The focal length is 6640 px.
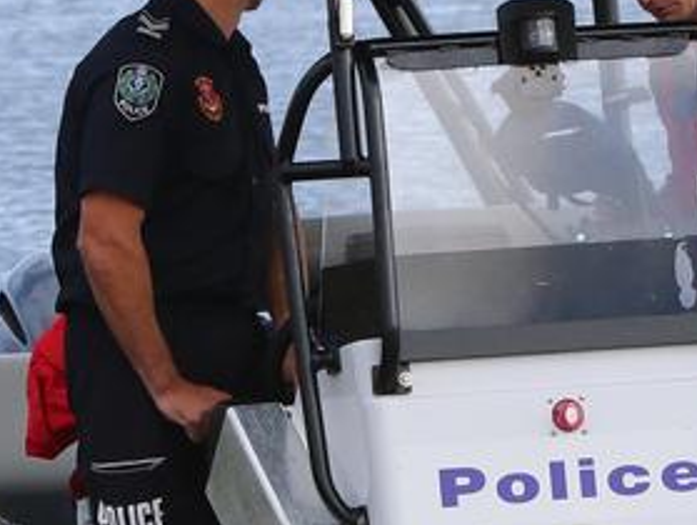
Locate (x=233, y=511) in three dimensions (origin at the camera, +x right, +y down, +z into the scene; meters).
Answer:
(-0.16, 0.35, 9.24)

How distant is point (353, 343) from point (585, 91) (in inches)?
18.6

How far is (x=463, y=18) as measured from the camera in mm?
46512

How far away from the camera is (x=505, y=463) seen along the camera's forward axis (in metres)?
8.83

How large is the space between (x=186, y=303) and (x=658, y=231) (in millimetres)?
774

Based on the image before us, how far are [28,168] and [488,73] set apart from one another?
23.1 meters

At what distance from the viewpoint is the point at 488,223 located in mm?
9003

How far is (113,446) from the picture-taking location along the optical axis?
9.49 m

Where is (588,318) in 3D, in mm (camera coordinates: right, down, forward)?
(323, 76, 8938)

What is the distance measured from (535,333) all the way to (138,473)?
84cm

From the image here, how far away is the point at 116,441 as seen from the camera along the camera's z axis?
949 cm

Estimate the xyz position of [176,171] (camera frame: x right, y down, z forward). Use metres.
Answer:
(-0.24, -0.13, 9.39)

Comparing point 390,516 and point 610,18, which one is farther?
point 610,18

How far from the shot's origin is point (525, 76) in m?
8.98

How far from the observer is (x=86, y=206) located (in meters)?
9.28

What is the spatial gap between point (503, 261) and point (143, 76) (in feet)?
2.12

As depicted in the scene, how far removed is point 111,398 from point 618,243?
0.86 meters

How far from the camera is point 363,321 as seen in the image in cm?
912

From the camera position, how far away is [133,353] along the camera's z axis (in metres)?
9.35
